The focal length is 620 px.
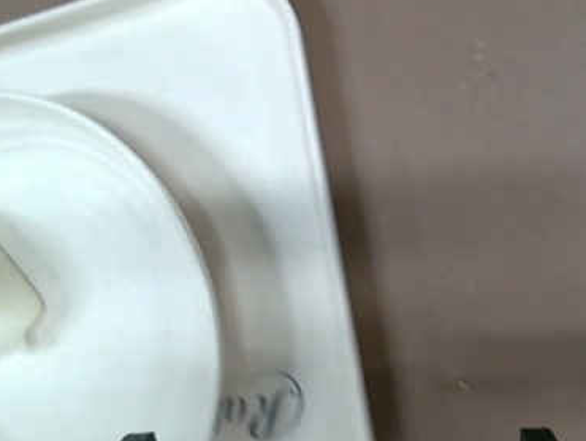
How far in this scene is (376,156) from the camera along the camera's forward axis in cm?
22.5

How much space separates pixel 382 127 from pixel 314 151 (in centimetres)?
2.6

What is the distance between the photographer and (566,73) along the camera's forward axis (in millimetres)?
195

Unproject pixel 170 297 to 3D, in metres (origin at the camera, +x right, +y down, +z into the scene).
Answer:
(-0.049, 0.031, 0.260)

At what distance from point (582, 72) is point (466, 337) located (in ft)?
0.330

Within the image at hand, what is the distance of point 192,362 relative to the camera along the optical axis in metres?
0.259

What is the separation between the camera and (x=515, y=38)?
201 mm

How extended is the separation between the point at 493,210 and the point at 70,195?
0.177 meters

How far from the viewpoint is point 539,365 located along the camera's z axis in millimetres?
206

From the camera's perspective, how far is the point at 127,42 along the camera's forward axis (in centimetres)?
25.8

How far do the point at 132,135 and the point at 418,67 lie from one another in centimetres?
12.0

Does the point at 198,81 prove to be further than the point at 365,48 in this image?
Yes

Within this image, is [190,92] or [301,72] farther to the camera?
[190,92]

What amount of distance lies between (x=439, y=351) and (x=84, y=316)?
0.154m

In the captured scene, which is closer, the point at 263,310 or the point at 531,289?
the point at 531,289

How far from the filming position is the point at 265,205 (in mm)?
240

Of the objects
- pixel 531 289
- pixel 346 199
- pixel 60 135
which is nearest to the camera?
pixel 531 289

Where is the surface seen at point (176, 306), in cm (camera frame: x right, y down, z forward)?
(-4.7, 3.5, 26.0)

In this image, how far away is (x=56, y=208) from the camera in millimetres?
279

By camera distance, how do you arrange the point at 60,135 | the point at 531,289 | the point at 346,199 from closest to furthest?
the point at 531,289 < the point at 346,199 < the point at 60,135

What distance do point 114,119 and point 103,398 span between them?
0.120 metres

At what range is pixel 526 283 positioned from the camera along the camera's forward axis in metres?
0.206

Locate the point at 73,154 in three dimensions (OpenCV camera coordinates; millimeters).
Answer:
(-91, -28, 273)
